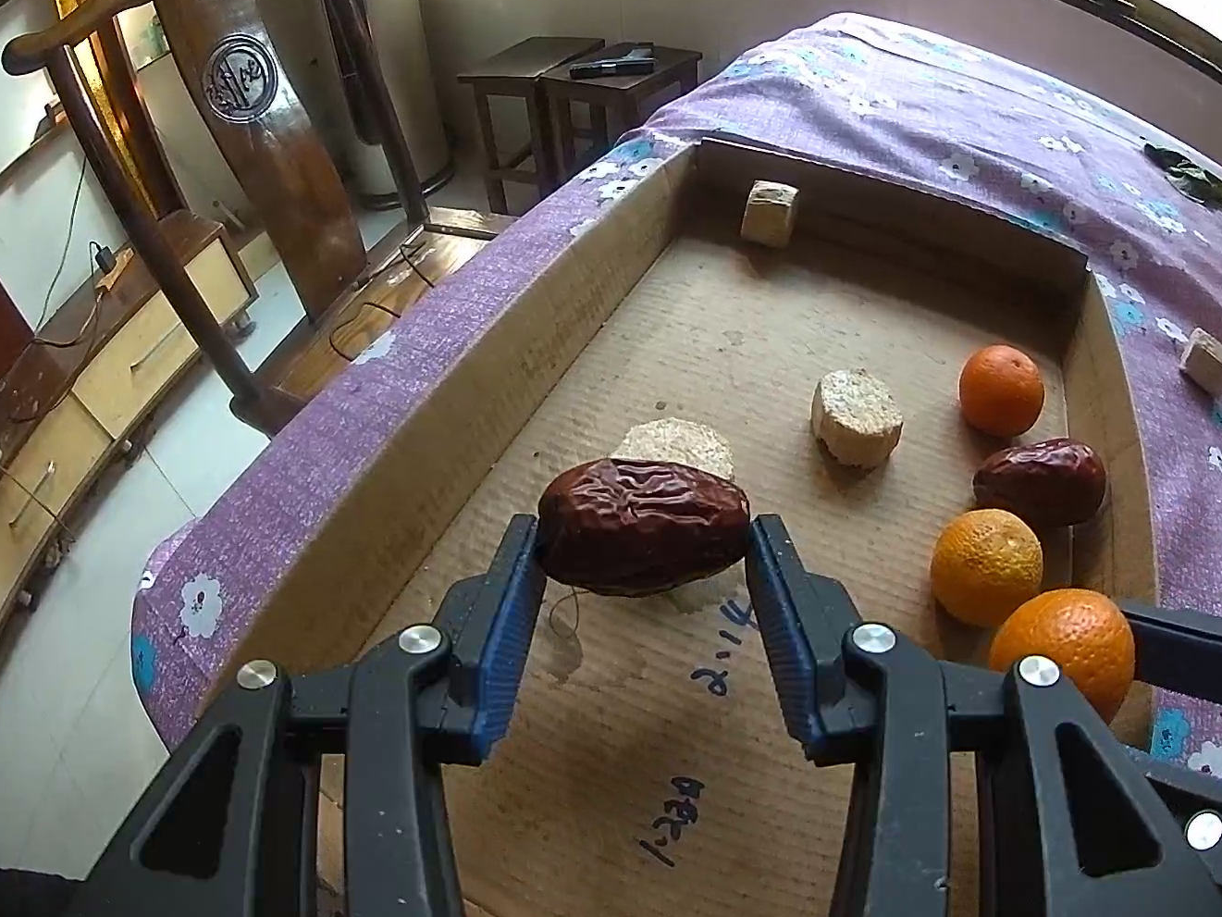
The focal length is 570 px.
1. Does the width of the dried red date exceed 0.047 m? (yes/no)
no
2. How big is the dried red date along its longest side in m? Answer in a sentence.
The length of the dried red date is about 0.042 m.
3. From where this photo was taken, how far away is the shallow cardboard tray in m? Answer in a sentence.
The range from the camera to the shallow cardboard tray is 0.149 m.
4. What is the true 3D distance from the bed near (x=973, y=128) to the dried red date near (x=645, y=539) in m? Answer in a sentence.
Going straight from the bed to the dried red date covers 0.453 m.
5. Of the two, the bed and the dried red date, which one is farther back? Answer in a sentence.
Of the bed and the dried red date, the one farther from the camera is the bed.
